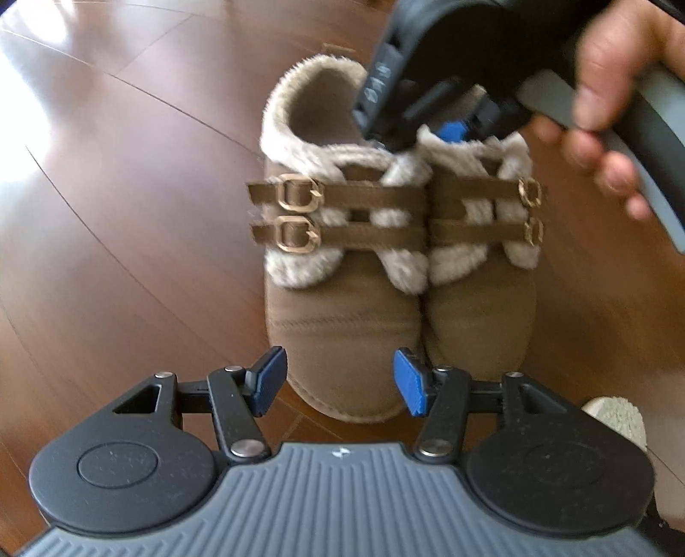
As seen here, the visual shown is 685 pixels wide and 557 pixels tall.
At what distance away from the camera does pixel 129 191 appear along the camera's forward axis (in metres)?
0.285

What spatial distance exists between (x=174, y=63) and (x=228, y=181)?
24.2 centimetres

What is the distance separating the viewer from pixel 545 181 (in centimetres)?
35.6

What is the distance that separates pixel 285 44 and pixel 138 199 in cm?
28.8

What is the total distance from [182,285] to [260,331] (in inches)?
3.50

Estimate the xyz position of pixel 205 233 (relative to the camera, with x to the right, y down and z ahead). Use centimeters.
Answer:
(-13.5, -5.0, 28.6)

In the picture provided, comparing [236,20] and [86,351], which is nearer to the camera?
[86,351]

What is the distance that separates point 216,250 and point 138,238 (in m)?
0.094

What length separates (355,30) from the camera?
1.209ft

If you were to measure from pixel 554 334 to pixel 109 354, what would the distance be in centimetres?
48.6

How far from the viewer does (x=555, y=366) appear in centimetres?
30.9

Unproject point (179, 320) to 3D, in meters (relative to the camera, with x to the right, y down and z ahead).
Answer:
(-0.154, 0.033, 0.268)

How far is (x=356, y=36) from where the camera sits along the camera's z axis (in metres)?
0.366

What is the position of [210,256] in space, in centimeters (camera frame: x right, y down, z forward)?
(-12.7, -2.7, 28.3)

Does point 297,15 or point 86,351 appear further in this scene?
point 297,15

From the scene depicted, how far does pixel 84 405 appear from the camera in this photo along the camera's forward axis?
0.235m

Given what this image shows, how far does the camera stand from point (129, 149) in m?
0.293

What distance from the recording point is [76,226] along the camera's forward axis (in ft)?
0.883

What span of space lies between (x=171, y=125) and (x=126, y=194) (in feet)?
0.325

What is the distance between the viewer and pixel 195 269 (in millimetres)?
279
